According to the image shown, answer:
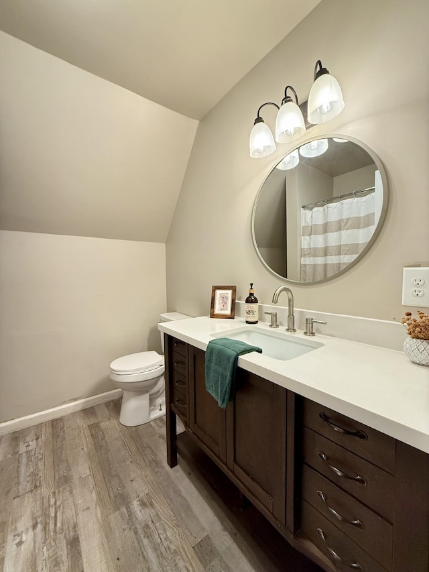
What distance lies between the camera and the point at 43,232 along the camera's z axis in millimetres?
1894

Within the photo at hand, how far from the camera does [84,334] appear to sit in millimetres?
2098

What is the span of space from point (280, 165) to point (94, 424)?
2311 millimetres

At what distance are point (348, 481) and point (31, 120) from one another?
2.31 metres

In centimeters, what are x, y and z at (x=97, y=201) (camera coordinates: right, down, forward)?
(-98, -71, 194)

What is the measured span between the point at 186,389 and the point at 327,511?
0.77 metres

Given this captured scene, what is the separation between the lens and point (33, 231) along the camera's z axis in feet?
6.08

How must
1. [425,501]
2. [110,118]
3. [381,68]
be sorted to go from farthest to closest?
[110,118] → [381,68] → [425,501]

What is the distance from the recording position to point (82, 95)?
1.48 meters

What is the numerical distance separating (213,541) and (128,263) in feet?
6.77

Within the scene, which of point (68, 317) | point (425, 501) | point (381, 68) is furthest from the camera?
point (68, 317)

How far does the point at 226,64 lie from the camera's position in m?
1.41

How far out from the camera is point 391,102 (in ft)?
2.95

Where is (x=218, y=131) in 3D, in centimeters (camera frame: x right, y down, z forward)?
(3, -116, 174)

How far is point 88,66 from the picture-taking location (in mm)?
1397

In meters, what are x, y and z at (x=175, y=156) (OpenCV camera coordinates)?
(-0.34, -1.13, 2.03)

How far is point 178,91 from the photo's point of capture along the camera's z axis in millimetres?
1596

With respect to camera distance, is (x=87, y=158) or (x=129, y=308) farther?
(x=129, y=308)

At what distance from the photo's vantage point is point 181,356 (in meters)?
1.27

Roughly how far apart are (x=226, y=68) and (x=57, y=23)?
0.90 m

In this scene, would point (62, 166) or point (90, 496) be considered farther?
point (62, 166)

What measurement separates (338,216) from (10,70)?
1.93 meters

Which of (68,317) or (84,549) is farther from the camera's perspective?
(68,317)
